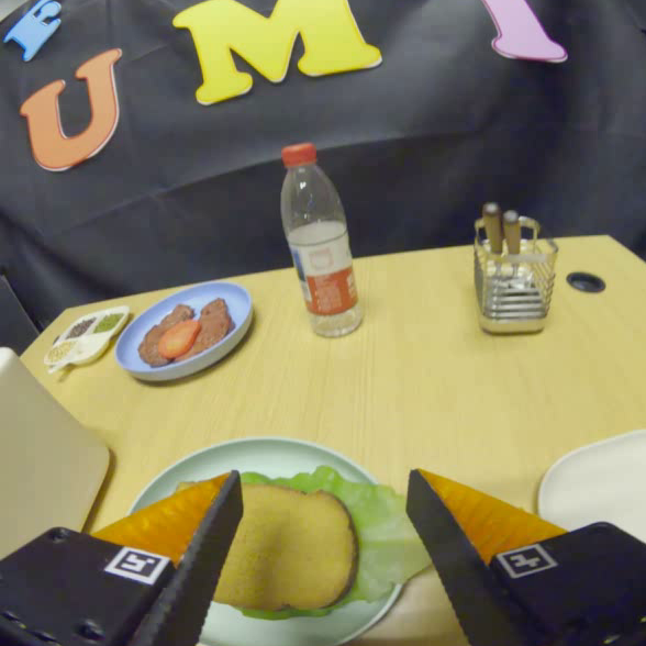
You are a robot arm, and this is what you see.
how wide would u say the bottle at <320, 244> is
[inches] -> 2.4 in
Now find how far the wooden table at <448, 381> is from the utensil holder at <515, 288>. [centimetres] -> 13.3 cm
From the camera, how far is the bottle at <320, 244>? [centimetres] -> 34.5 cm
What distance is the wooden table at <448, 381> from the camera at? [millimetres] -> 314 mm
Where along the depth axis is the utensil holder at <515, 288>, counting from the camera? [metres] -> 0.328 m
